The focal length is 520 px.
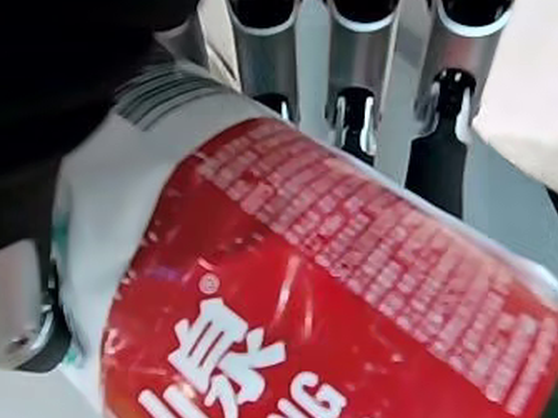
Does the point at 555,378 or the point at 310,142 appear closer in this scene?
the point at 555,378

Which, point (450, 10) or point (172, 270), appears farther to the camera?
point (450, 10)

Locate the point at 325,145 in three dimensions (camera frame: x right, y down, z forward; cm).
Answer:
(0.8, -1.1, 9.3)

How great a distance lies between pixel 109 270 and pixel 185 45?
58 mm

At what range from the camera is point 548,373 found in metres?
0.069

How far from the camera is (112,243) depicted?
0.082 metres

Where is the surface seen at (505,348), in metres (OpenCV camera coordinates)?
(0.030, 0.019, 0.071)

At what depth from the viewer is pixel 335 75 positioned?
13.5 cm

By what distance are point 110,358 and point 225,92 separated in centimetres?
5.4

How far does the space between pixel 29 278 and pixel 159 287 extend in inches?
0.86

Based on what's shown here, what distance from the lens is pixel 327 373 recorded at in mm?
67

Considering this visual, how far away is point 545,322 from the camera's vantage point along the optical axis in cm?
7.7

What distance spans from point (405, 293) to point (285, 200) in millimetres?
22

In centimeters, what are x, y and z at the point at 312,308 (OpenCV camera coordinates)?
(0.4, 1.3, 7.0)

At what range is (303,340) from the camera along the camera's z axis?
0.068 m

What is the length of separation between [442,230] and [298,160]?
0.082ft

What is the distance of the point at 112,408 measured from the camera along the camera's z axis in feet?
0.268

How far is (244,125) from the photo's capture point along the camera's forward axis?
9.2cm

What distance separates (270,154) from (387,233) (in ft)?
0.076

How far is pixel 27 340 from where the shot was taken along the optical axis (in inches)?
3.41
